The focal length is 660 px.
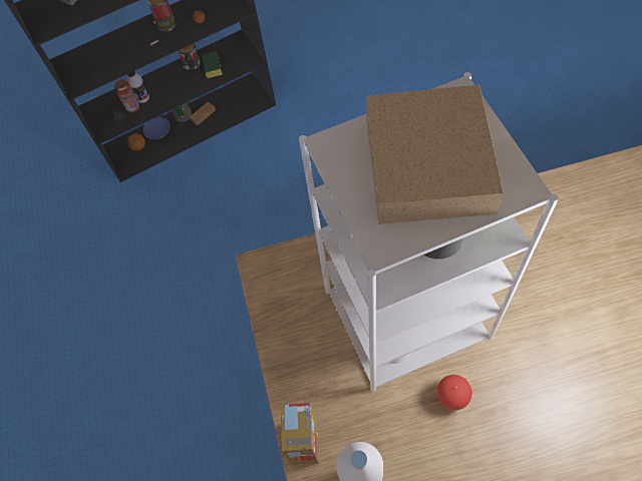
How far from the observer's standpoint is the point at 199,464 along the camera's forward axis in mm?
2102

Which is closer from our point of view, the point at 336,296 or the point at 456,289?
the point at 456,289

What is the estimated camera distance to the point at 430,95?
3.370 feet

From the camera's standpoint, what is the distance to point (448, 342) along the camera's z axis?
1.55 metres

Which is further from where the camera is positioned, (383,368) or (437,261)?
(383,368)

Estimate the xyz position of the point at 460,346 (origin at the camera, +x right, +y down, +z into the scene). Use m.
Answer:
(0.330, 0.250, 1.548)

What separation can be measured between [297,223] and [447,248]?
1.42 metres

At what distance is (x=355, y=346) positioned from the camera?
1.57m

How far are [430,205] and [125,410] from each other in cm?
161.3

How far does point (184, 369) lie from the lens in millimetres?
2253

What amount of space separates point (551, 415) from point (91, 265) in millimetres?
1730

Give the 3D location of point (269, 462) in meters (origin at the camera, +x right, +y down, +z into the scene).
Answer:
(-0.164, 0.707, 2.088)

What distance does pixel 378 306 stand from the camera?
43.46 inches

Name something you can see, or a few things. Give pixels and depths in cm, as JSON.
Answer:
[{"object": "bottle", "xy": [359, 463], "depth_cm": 115.3}, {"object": "box", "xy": [299, 434], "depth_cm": 131.8}]

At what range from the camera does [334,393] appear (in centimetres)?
152.8

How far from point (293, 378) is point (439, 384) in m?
0.34

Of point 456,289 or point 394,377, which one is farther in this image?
point 394,377

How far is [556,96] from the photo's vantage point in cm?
267.4
